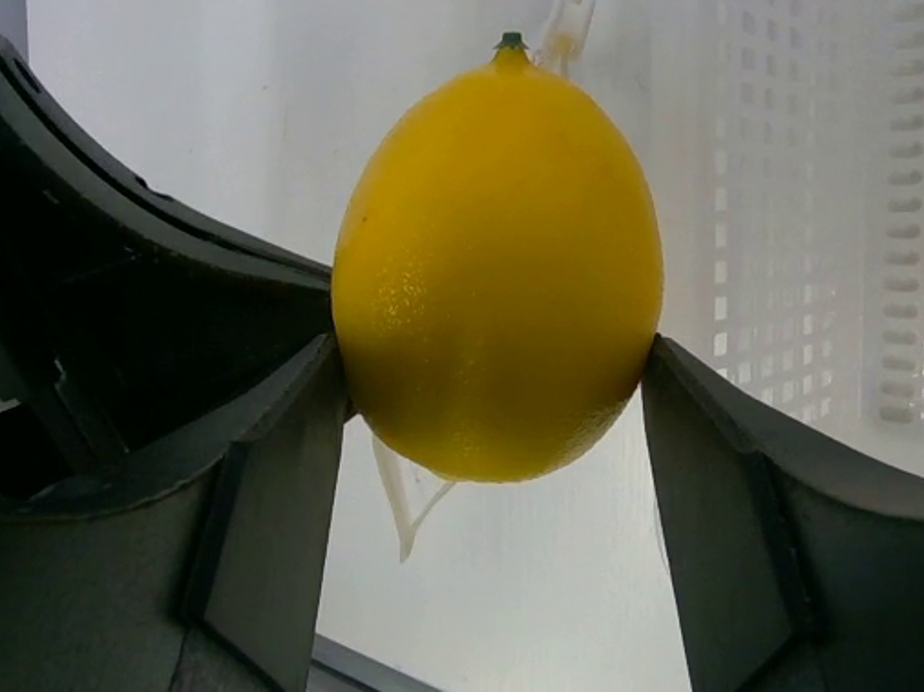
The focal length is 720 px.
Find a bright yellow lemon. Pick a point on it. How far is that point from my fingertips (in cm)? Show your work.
Where the fingertips would meet: at (495, 355), depth: about 14.9 cm
Bright yellow lemon: at (497, 254), depth: about 12.0 cm
Forward = object depth - fingertip depth = 12.0 - 14.9 = -2.9 cm
Right of the fingertips: about 0.1 cm
Down from the fingertips: about -2.1 cm
Total distance = sqrt(forward^2 + right^2 + down^2) = sqrt((-2.9)^2 + 0.1^2 + (-2.1)^2) = 3.6 cm
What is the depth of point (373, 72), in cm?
39.1
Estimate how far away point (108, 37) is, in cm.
53.8
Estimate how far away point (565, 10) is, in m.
0.325
